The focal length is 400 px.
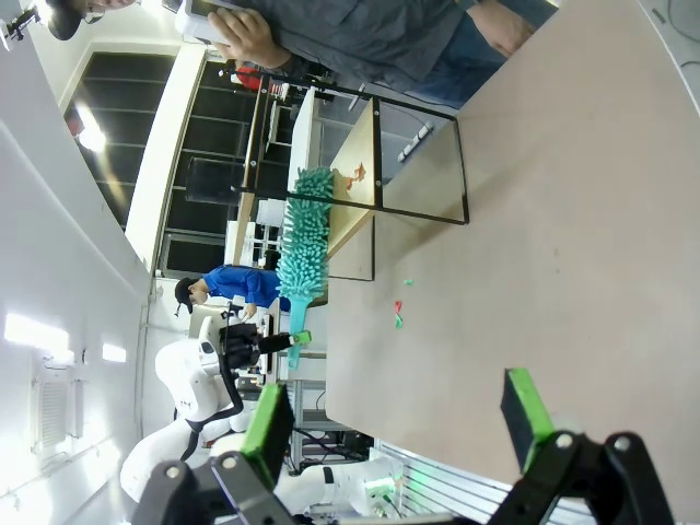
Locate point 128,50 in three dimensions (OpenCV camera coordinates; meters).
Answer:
(-3.352, -3.496, 4.906)

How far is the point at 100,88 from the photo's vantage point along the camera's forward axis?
188.88 inches

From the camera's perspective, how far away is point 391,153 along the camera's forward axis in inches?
99.78

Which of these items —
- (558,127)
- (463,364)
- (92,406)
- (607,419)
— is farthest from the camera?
(92,406)

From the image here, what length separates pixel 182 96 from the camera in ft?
16.943

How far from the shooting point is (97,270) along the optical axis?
123.86 inches

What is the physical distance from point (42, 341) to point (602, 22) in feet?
10.114

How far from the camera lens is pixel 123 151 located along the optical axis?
4.810 metres

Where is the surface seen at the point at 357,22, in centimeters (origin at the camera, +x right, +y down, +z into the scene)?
(2.4, -43.4, 59.2)

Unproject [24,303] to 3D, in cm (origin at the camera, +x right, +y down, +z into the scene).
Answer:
(-197.8, 17.8, 191.4)

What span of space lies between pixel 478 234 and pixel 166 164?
5.329 metres

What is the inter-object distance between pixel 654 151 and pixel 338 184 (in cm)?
51.7

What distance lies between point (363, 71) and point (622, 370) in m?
0.664

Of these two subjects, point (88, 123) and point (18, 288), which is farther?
point (88, 123)

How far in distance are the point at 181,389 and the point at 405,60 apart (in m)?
0.740

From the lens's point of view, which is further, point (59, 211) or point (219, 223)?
point (219, 223)

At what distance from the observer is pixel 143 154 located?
4.902m

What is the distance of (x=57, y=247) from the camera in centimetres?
231.0

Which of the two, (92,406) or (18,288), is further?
(92,406)

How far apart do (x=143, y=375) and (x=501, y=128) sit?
5.203m

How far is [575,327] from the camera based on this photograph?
383mm

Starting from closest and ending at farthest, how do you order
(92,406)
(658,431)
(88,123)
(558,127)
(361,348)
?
1. (658,431)
2. (558,127)
3. (361,348)
4. (92,406)
5. (88,123)

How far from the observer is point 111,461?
3.494 m
